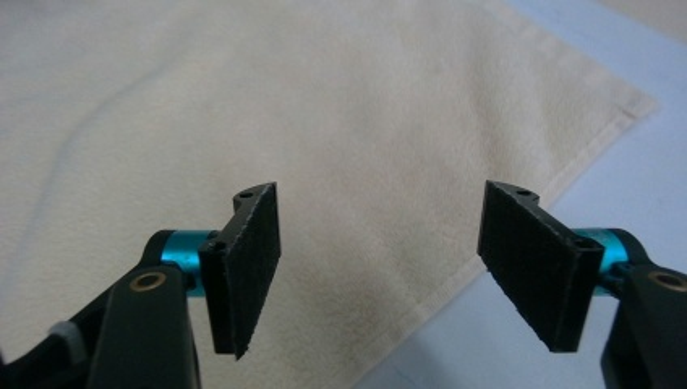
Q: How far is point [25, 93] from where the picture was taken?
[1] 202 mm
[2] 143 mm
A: 1
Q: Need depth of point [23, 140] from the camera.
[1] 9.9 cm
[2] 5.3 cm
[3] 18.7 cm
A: 3
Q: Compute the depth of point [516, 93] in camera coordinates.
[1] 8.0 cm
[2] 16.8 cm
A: 2
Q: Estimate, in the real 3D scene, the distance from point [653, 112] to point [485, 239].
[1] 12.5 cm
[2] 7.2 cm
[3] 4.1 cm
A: 1
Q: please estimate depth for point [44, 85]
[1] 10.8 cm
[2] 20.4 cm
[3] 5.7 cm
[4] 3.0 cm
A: 2
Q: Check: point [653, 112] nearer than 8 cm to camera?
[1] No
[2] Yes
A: 1
